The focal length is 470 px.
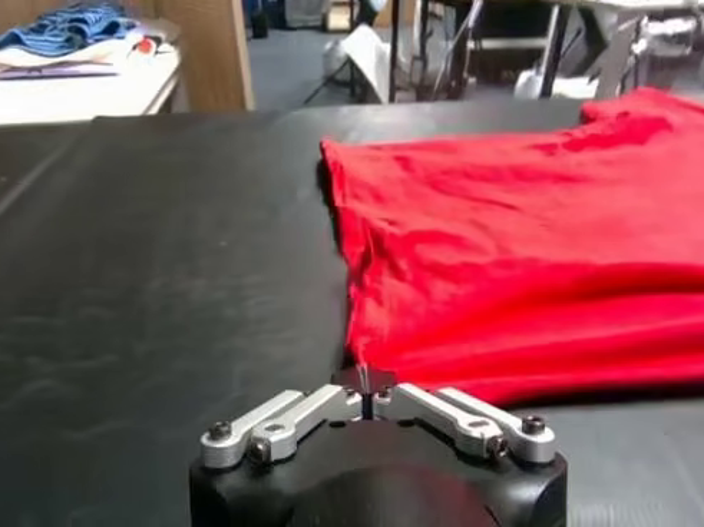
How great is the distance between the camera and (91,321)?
0.866 feet

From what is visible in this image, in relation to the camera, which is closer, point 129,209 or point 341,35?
point 129,209

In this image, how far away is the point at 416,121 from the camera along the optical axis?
54.1 centimetres

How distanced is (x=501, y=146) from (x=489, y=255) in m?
0.20

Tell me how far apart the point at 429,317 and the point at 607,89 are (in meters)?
1.78

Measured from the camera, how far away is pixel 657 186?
399 mm

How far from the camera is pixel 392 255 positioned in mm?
296

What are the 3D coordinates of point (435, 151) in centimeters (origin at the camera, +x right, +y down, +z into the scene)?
(7.7, -10.5, 44.1)

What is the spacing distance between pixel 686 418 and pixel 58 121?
0.67 metres

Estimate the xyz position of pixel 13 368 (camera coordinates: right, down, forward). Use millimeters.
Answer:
(-172, 54, 234)

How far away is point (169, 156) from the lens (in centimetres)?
45.7

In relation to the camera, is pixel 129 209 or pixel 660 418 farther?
pixel 129 209

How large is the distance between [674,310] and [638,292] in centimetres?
2.0

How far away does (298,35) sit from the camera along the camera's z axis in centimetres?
528.1

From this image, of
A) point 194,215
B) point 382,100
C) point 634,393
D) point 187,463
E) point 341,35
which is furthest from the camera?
point 341,35

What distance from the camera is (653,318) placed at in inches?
10.10

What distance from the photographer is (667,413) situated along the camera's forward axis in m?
0.22
